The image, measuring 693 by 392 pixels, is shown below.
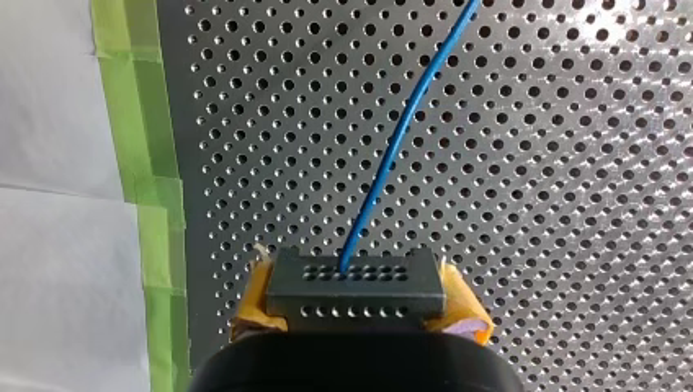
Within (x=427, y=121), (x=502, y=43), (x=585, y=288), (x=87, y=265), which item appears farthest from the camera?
(x=87, y=265)

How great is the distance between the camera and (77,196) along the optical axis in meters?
0.425

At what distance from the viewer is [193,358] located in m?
0.484

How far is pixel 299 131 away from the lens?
0.385 metres

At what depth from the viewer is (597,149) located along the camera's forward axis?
372 mm

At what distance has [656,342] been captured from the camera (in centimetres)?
43.5

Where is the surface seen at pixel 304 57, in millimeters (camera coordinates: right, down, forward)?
(-32, -112, 363)

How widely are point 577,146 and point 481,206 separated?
84mm

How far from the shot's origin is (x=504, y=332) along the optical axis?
446 mm

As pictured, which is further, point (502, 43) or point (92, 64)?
point (92, 64)

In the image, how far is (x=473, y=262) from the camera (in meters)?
0.418

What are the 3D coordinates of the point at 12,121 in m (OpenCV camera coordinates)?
(-0.275, -0.072, 0.402)

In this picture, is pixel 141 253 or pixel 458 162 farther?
pixel 141 253

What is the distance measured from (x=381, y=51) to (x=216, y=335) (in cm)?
30.1

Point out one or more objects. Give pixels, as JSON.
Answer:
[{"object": "single black connector", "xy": [355, 285]}]

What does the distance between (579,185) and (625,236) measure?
0.198ft

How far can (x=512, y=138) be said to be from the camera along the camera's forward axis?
37.4 cm

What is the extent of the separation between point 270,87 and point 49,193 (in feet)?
0.722
